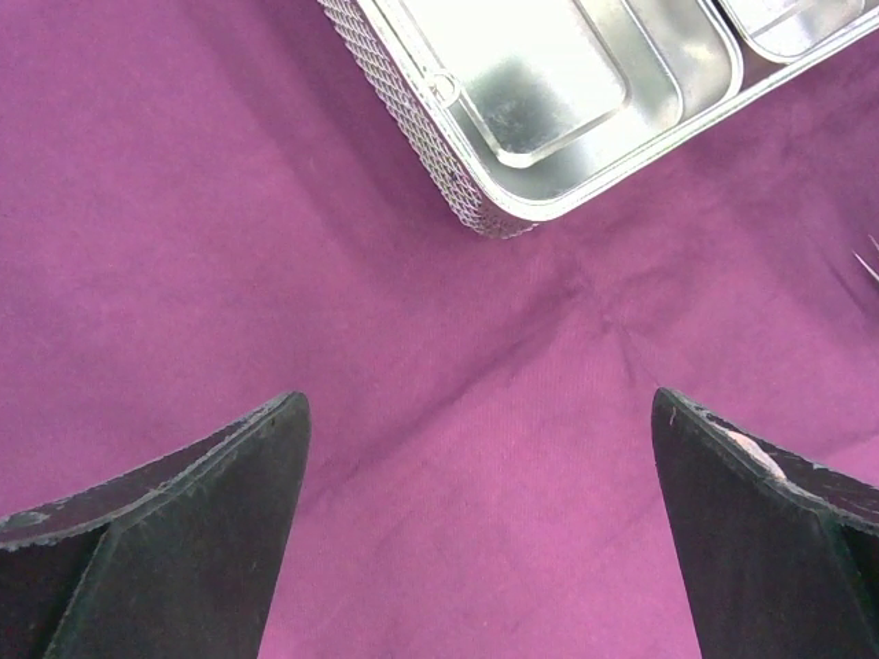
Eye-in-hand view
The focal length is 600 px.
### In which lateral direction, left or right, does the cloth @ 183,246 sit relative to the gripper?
left

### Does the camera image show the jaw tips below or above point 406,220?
below

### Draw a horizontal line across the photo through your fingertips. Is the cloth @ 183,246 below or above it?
above

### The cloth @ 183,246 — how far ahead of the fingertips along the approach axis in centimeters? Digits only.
12.7

